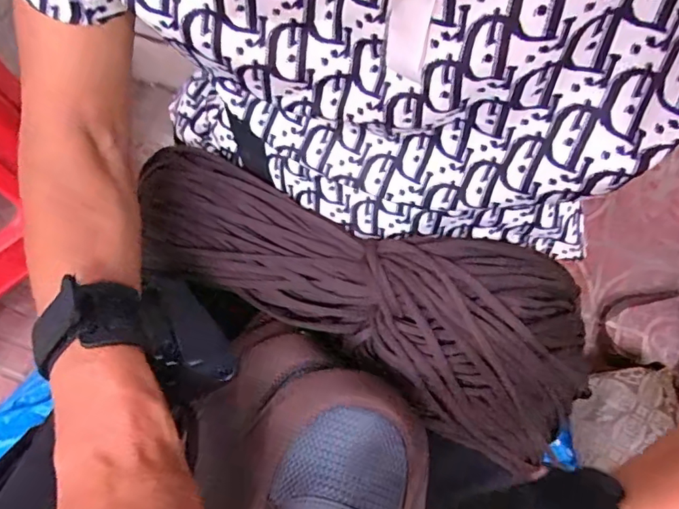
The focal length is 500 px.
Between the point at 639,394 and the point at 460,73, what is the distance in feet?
1.802

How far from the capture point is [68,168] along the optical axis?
27.5cm

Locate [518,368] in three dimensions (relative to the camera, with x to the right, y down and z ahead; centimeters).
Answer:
(11.3, 7.2, 31.5)

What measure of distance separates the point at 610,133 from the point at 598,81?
0.077 feet

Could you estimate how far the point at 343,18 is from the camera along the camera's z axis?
0.782ft

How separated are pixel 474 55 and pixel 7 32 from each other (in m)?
1.131

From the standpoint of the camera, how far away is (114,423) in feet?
0.694

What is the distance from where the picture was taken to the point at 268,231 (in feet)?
1.147

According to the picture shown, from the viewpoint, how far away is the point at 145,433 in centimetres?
21.2

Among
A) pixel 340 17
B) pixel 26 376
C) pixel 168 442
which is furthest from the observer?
pixel 26 376

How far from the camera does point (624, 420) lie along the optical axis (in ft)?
1.958

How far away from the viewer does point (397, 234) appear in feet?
1.145

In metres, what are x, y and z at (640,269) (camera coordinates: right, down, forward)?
(0.480, 0.024, 0.794)

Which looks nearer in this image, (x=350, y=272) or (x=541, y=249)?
(x=350, y=272)

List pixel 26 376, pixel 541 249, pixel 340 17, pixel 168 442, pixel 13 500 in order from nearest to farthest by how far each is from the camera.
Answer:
pixel 168 442 → pixel 340 17 → pixel 13 500 → pixel 541 249 → pixel 26 376

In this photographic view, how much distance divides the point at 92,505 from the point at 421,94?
22.6 centimetres

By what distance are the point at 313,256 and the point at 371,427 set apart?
12.0 cm

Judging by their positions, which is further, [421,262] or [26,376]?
[26,376]

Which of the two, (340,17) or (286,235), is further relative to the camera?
(286,235)

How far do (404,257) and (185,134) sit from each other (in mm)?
217

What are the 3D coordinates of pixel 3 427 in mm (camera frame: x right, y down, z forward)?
(-425, 218, 627)

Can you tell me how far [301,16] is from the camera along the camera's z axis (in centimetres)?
24.1

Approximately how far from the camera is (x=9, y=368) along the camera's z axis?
2.270 feet
